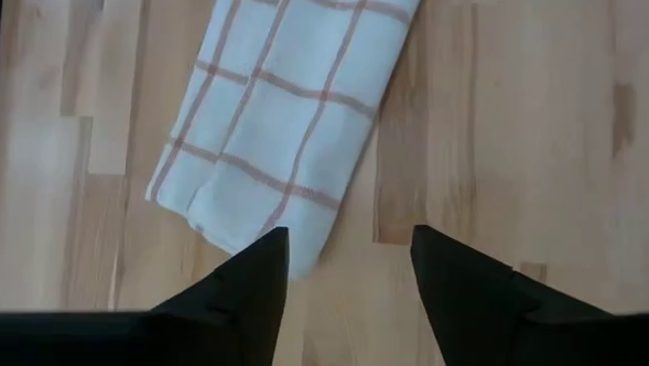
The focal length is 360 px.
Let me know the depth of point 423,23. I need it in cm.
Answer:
Its depth is about 25.2 cm.
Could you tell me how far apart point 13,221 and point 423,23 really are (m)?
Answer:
About 0.430 m apart.
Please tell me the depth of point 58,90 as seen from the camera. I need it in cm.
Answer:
Maybe 35.2 cm.
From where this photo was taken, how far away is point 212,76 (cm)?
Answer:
Estimated at 29.5 cm.
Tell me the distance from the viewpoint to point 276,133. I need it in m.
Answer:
That's 0.277 m.
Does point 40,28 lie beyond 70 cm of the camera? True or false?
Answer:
false
